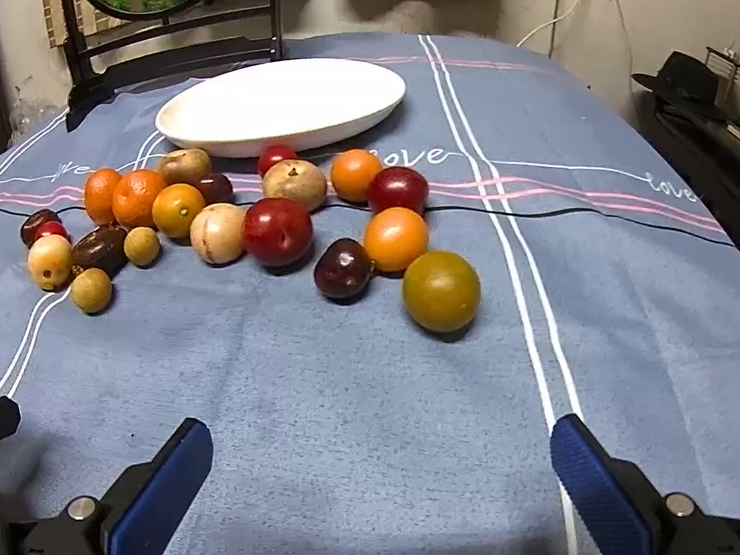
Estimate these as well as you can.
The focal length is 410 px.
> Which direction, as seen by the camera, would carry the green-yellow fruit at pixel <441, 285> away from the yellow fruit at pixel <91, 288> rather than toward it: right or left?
right
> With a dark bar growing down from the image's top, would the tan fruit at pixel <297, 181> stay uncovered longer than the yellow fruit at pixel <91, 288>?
no
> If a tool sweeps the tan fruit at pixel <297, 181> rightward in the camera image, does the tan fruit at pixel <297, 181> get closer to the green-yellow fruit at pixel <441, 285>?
yes
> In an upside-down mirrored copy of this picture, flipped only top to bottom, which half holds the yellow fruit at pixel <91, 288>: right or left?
left
